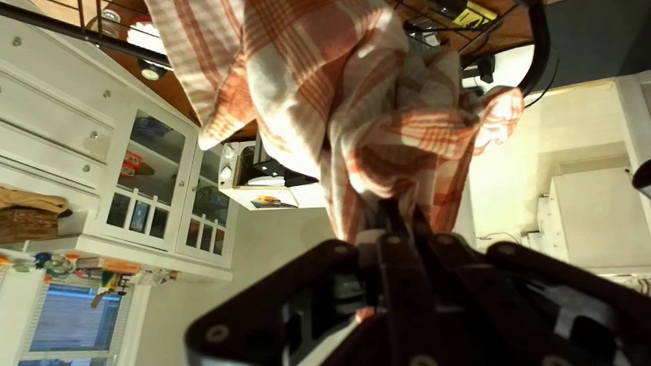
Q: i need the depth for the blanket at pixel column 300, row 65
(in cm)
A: about 18.2 centimetres
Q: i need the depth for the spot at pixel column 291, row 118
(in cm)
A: about 18.3 centimetres
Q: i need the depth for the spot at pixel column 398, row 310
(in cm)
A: about 8.6 centimetres
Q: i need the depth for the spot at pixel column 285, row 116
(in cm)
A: about 18.3 centimetres
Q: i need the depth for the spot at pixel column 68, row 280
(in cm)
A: about 212.9 centimetres
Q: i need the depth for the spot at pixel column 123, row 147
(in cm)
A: about 211.0 centimetres
